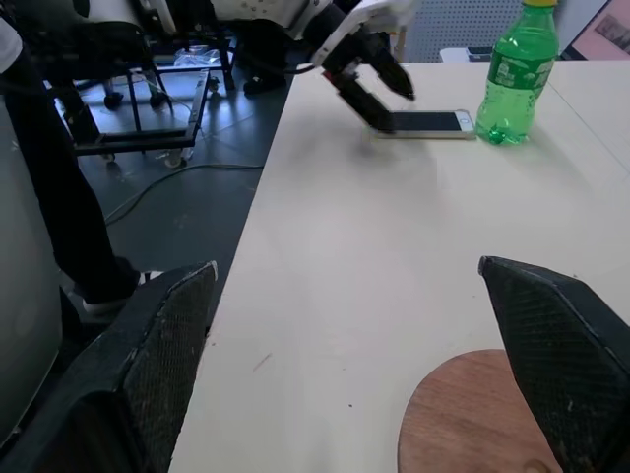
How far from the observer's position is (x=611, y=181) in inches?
15.72

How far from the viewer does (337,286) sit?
1.004 feet

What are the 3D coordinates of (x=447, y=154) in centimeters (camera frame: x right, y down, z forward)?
(15.7, -9.5, 44.2)

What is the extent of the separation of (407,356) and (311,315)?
7.3cm

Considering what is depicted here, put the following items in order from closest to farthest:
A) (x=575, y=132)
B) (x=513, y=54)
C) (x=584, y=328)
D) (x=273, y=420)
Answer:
1. (x=584, y=328)
2. (x=273, y=420)
3. (x=513, y=54)
4. (x=575, y=132)

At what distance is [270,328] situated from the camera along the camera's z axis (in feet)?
0.920

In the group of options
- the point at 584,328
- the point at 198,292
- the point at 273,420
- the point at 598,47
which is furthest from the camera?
the point at 598,47

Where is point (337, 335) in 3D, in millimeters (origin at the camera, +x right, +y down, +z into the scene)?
(19, 69, 274)

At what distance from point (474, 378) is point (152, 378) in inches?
8.73

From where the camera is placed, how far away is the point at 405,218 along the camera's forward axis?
36.3 centimetres

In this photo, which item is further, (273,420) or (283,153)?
(283,153)

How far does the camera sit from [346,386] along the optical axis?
24.6cm

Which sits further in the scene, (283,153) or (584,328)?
(283,153)

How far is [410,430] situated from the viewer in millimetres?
216

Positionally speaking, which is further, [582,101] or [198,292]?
[582,101]

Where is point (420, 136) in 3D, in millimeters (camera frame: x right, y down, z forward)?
(133, -122, 465)

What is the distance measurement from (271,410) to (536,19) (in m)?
0.424

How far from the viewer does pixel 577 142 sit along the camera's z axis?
0.454 meters

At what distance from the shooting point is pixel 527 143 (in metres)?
0.457

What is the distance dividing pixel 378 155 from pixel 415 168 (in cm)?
4.7

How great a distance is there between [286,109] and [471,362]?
402 mm

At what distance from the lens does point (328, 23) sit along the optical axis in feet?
1.178

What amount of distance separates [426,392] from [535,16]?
0.370 m
